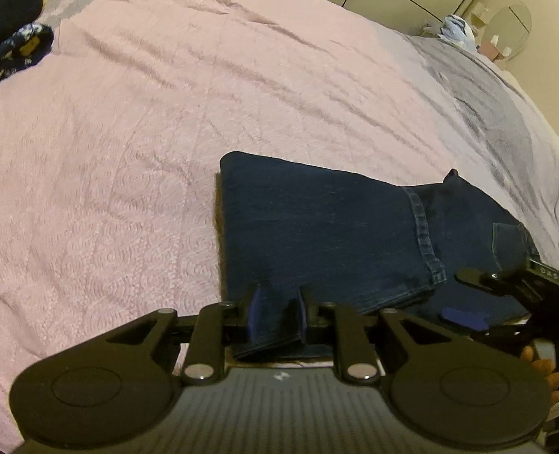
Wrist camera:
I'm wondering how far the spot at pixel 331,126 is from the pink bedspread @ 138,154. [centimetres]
The distance is about 26.8 cm.
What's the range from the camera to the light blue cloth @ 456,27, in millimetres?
1149 mm from the camera.
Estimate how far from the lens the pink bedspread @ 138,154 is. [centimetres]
It's 25.0 cm away.
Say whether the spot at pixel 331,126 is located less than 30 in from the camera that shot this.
yes
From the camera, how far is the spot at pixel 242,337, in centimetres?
About 9.5 cm from the camera.
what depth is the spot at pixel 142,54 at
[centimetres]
Roughly 34.6 cm from the viewpoint.
